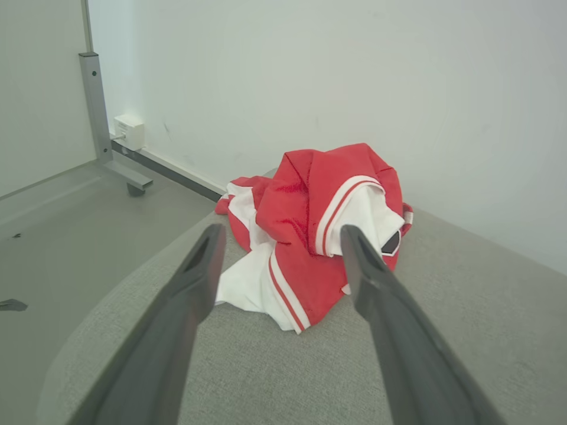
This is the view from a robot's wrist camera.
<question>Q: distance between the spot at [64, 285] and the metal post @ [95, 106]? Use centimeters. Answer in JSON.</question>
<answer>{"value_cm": 46.4}</answer>
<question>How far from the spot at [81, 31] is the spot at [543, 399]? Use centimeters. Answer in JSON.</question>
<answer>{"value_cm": 102.6}</answer>
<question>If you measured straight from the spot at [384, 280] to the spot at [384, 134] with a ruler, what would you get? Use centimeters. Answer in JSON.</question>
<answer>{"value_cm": 60.9}</answer>
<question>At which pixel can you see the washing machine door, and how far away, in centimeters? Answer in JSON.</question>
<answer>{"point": null, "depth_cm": null}</answer>
